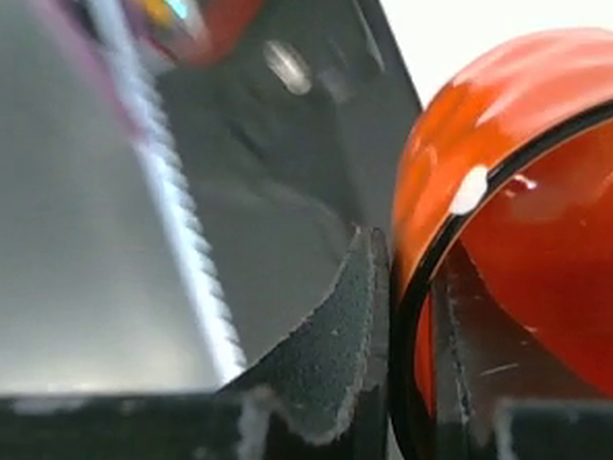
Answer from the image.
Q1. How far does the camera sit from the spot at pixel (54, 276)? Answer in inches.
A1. about 16.1 inches

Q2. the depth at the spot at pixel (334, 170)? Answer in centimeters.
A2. about 36.0 centimeters

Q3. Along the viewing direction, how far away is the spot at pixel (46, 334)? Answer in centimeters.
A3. about 40.9 centimeters

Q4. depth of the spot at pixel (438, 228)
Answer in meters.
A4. about 0.110 meters

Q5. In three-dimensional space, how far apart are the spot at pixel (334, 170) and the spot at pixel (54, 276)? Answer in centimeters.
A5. about 14.7 centimeters

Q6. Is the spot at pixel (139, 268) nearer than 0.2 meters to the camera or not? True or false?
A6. false

